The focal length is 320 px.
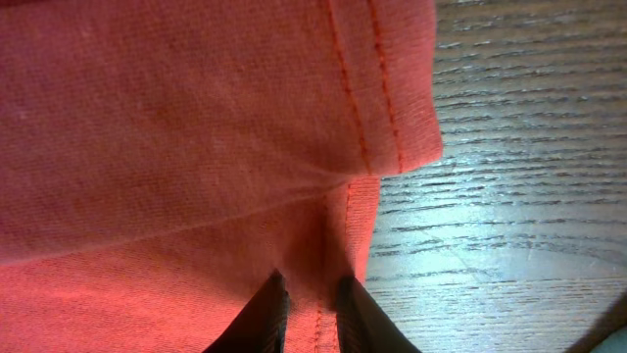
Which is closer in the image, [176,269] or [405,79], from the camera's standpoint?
[405,79]

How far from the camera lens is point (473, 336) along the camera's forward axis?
0.11m

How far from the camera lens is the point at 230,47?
6.2 centimetres

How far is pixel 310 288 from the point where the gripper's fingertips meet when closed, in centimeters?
0.1

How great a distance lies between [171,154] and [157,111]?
10mm

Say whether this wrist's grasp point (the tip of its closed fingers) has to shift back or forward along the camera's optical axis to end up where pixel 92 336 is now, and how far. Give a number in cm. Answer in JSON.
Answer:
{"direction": "forward", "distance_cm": 1.9}

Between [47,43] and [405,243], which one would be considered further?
[405,243]

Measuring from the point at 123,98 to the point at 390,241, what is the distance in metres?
0.07

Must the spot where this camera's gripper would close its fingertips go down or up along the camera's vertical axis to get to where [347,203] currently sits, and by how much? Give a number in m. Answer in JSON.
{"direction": "up", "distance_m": 0.028}

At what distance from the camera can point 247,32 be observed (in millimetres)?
61

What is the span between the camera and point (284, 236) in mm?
86

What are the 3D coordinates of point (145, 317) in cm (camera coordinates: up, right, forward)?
(-4.8, -5.6, 10.7)

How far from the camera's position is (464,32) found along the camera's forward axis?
6.3cm

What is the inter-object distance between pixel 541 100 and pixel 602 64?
0.01 meters

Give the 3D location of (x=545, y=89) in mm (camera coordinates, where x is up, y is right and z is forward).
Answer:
(19, 51, 68)

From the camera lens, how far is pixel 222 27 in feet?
0.20

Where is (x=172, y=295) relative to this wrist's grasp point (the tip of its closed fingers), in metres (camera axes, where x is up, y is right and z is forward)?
(-0.003, -0.043, 0.004)

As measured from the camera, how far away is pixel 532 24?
62mm

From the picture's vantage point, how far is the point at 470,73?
0.220 ft

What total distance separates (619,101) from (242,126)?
0.272 ft

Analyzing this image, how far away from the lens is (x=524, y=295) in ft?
0.33

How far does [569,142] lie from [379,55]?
51 millimetres

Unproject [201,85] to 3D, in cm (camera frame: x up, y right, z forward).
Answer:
(1.9, -2.3, 6.5)

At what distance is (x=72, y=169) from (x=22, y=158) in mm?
11

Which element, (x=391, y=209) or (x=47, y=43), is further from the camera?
(x=391, y=209)
